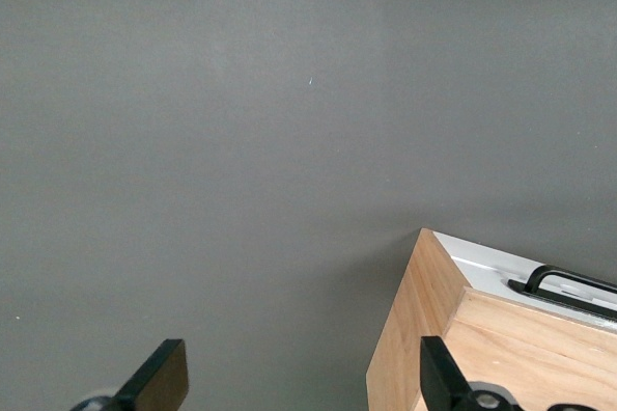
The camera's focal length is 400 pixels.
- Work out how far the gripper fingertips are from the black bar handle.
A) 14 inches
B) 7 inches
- A) 14 inches
